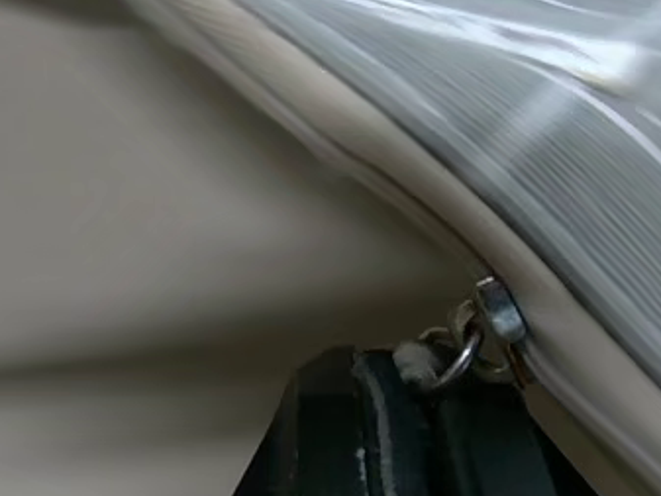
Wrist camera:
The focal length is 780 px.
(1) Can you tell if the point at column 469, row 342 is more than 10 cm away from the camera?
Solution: no
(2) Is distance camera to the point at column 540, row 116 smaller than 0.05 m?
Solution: no
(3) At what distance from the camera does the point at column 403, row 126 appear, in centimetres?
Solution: 7.4 cm
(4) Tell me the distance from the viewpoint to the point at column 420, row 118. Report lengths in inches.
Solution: 3.0 in
